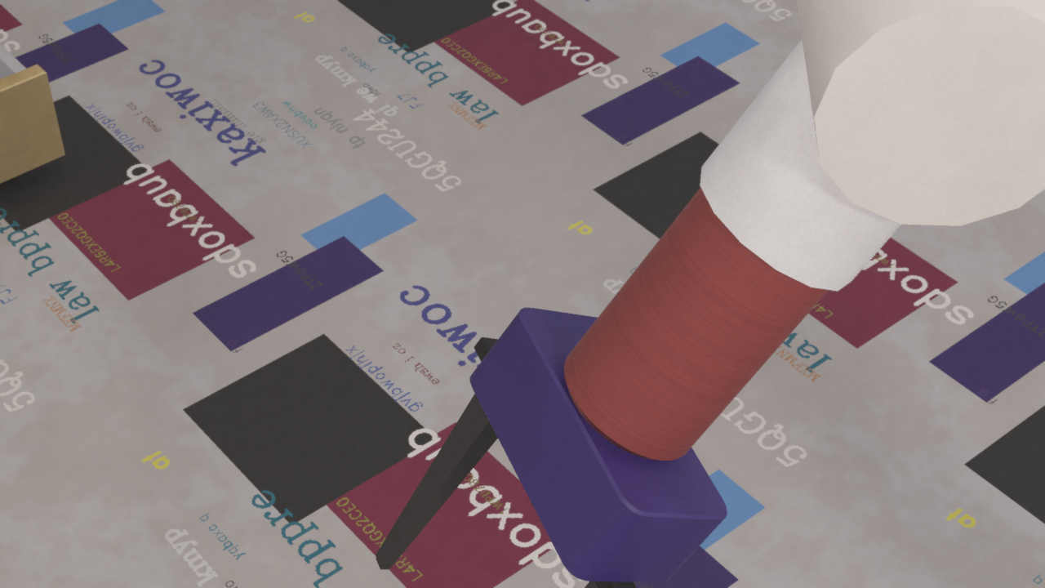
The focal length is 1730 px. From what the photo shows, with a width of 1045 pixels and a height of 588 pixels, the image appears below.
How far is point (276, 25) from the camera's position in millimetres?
1300

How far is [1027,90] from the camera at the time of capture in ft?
1.402

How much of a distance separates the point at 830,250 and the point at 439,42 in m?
0.844

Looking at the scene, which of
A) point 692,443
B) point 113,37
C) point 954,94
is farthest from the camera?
point 113,37

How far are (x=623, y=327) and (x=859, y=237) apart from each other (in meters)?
0.076

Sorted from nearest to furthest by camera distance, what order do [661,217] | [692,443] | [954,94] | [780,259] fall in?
1. [954,94]
2. [780,259]
3. [692,443]
4. [661,217]

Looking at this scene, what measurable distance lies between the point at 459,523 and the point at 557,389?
434mm

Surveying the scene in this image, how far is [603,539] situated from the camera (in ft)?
1.656

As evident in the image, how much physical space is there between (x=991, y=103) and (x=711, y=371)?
115 millimetres

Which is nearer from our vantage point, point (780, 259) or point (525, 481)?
point (780, 259)

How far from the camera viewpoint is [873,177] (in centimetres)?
44.7

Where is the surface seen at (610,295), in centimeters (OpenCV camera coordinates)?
(5.5, 0.1, 108.1)

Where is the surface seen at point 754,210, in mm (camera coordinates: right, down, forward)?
(63, -23, 470)

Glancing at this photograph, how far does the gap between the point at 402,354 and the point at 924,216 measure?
61.5 centimetres

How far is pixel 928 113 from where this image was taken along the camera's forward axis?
1.420 feet

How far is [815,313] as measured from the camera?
106.9 centimetres

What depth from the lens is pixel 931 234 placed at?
1.123 m

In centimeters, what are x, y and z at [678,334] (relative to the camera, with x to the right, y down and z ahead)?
(4.5, 1.2, 49.3)

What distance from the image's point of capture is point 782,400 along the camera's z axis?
101.4 centimetres

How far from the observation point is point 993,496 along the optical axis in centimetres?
96.0

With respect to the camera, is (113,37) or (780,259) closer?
(780,259)

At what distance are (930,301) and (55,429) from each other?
21.01 inches

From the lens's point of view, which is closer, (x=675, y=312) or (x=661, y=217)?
(x=675, y=312)
